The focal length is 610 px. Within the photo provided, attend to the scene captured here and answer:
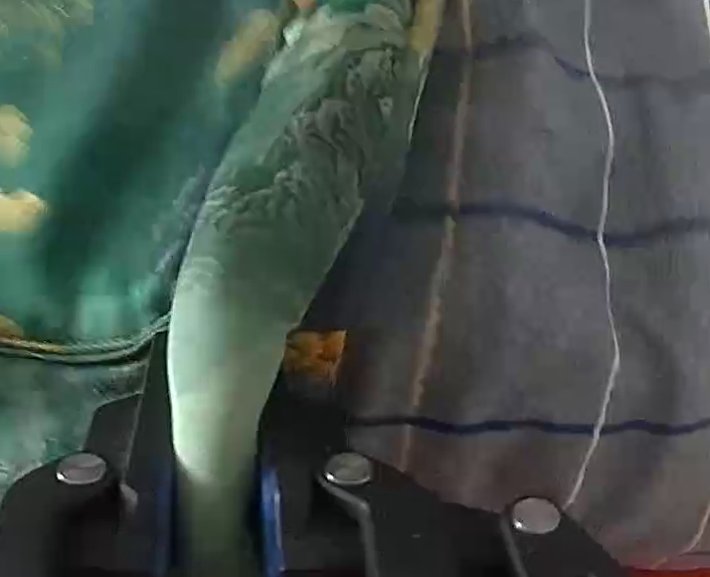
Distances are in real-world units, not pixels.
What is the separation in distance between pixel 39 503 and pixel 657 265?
134mm

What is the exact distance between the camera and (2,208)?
11.7cm

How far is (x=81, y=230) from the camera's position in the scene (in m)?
0.12

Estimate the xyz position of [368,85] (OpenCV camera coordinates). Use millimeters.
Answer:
(4, -40, 117)

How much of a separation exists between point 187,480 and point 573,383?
8.4cm

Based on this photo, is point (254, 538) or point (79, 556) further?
point (254, 538)

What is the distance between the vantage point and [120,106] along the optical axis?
123 millimetres

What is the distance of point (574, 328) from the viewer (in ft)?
0.43

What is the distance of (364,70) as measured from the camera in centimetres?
11.7

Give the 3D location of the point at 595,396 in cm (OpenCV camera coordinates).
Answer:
(5.4, 2.5, 12.8)

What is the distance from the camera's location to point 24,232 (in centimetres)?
11.6

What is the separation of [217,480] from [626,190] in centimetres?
11.3

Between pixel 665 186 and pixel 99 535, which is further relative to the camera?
pixel 665 186

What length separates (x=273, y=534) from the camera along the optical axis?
0.08 meters

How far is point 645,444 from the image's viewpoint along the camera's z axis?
126 millimetres

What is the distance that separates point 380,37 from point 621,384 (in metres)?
0.09

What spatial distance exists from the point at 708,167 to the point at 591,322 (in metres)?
0.06

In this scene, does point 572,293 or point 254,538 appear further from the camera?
point 572,293

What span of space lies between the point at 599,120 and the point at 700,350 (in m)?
0.06

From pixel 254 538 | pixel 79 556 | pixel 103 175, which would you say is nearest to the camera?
pixel 79 556

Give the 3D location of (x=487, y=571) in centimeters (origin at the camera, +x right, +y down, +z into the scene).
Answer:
(2.0, 3.9, 7.7)

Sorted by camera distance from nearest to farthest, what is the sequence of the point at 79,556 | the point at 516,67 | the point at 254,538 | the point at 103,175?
the point at 79,556 < the point at 254,538 < the point at 103,175 < the point at 516,67

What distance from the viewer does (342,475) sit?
0.09 metres
